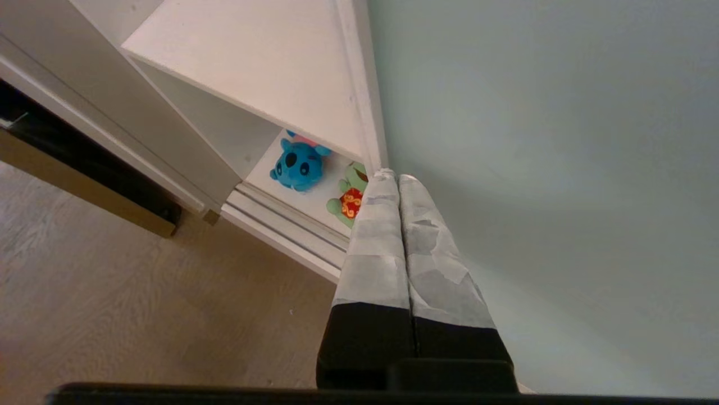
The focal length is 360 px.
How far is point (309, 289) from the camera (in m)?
0.941
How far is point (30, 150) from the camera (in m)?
0.623
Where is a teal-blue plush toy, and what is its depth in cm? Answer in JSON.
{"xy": [295, 172], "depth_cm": 89.3}
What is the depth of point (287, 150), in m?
0.920
